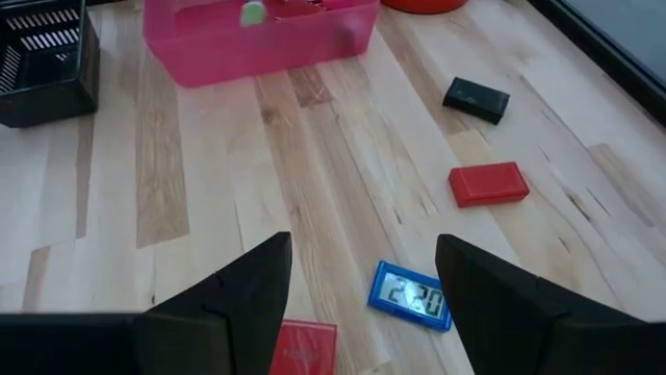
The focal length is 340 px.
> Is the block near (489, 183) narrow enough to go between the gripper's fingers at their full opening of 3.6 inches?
Yep.
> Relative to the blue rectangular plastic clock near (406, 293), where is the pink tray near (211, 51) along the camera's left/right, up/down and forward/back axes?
7.3 inches to the left / 8.9 inches up / 4.2 inches forward.
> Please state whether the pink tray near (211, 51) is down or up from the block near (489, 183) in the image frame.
Up.
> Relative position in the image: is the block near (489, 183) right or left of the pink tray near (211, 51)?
Right.
